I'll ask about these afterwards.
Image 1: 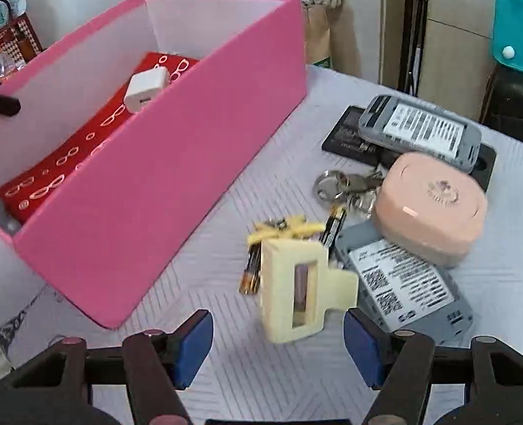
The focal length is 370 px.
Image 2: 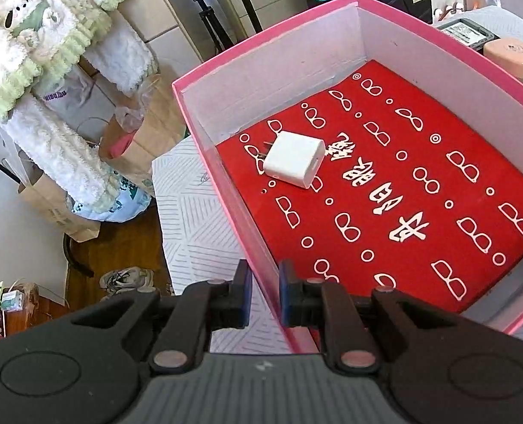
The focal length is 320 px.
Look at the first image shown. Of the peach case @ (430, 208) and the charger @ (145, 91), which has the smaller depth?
the peach case

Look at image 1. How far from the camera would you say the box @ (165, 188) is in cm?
approx. 23.1 cm

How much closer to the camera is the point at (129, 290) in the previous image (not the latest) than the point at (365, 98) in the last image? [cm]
5.7 cm

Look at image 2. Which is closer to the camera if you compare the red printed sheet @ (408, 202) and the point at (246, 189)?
the red printed sheet @ (408, 202)

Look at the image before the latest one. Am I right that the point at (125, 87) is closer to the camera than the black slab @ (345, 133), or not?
nope

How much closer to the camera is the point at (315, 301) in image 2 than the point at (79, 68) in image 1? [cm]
23.9 cm

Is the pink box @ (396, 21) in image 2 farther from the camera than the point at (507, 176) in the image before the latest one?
nope

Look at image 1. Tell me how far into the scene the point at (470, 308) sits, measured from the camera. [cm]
approx. 19.3 cm

